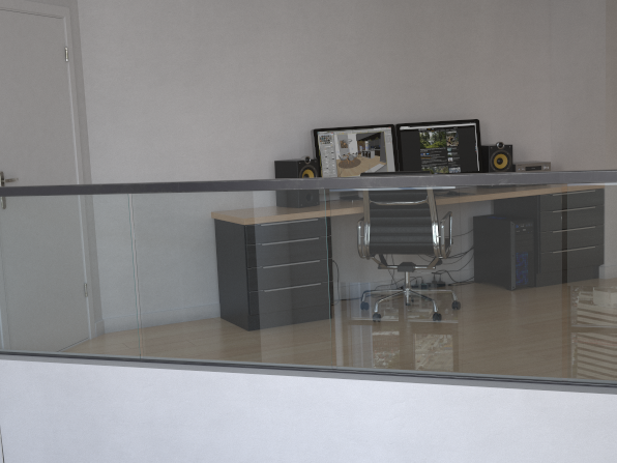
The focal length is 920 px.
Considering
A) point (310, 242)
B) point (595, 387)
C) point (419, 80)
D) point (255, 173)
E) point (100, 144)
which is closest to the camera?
point (595, 387)

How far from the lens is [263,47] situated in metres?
6.47

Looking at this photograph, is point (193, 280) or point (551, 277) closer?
point (551, 277)

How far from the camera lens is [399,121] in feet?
23.1

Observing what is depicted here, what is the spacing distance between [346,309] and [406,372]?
39 cm

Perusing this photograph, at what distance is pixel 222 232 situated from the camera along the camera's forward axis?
4.34 metres

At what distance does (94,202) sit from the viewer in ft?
14.9

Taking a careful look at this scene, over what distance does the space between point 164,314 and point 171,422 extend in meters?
0.53

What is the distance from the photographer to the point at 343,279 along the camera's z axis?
13.7 feet

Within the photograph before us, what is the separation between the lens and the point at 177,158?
626cm

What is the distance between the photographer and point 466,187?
3.96 metres

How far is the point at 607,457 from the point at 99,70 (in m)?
3.90

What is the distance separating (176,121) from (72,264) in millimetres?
1877

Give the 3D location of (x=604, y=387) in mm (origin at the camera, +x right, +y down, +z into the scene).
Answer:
(1223, 650, 3873)

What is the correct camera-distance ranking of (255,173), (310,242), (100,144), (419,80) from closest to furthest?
(310,242)
(100,144)
(255,173)
(419,80)

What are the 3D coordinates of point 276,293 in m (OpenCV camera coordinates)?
(-0.15, 0.29, 4.29)

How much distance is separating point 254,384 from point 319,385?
12.6 inches

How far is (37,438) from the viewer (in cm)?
471

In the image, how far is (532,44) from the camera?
296 inches

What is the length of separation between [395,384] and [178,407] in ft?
3.59

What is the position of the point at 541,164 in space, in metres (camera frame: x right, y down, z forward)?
(1.80, -0.52, 7.24)

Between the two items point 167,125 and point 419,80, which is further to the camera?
point 419,80

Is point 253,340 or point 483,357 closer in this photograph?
point 483,357
